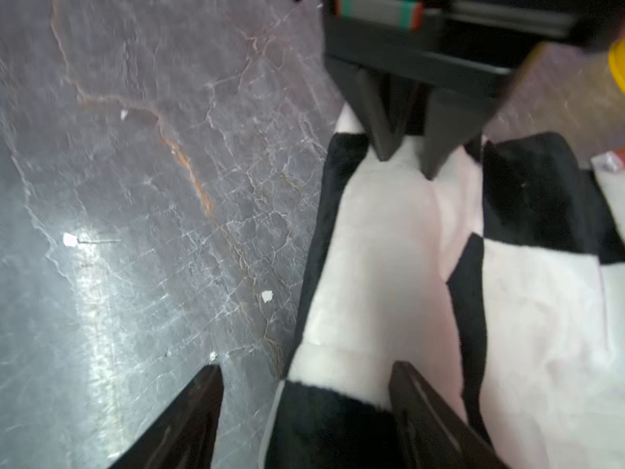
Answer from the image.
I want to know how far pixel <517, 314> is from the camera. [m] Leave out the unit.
0.196
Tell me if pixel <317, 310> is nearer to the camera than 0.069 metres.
nope
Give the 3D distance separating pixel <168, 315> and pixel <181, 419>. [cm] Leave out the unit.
10.1
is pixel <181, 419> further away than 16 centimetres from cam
nope
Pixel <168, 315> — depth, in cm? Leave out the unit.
15.6
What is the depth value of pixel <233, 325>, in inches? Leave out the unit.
6.4
